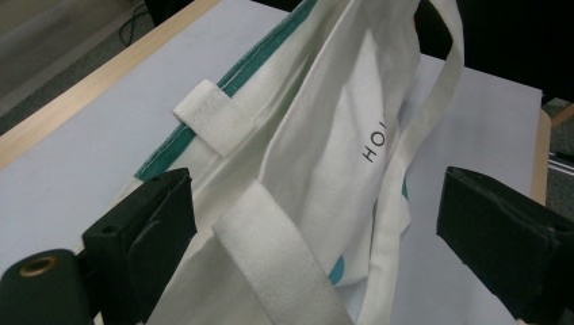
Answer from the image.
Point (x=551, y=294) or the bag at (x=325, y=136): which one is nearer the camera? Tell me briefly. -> Comparing point (x=551, y=294) with the bag at (x=325, y=136), the nearer to the camera is point (x=551, y=294).
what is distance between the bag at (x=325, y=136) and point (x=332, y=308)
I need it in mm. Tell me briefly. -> Going straight from the bag at (x=325, y=136) to point (x=332, y=308) covers 90 millimetres.
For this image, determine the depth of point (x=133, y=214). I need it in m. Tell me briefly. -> Seen from the camera, point (x=133, y=214) lies at a depth of 0.066 metres.
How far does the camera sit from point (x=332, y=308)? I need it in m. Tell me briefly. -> The distance from the camera to point (x=332, y=308) is 0.084 metres.
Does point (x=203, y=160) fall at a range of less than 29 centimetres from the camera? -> Yes
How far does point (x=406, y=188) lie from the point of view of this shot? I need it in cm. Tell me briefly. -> From the viewpoint of this photo, point (x=406, y=188) is 30.2 centimetres away.
